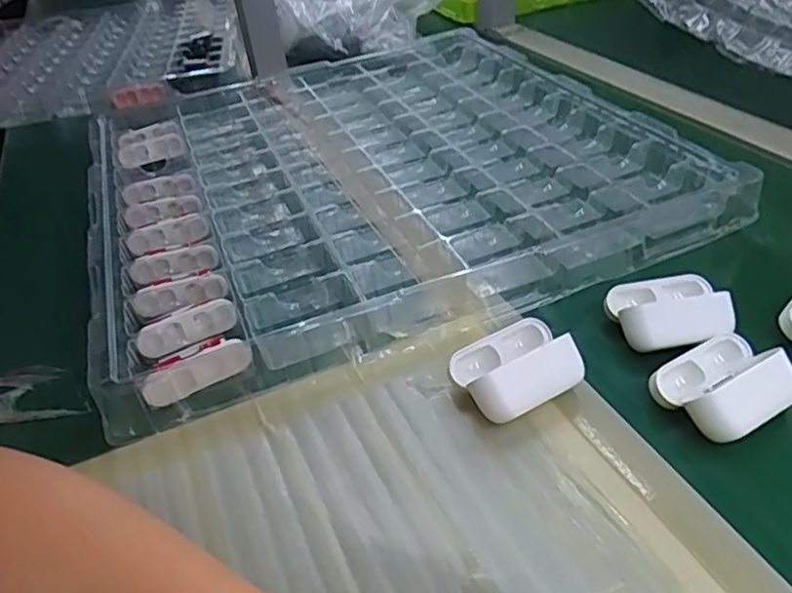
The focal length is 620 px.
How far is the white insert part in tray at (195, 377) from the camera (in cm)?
36.3
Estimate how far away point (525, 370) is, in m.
0.327
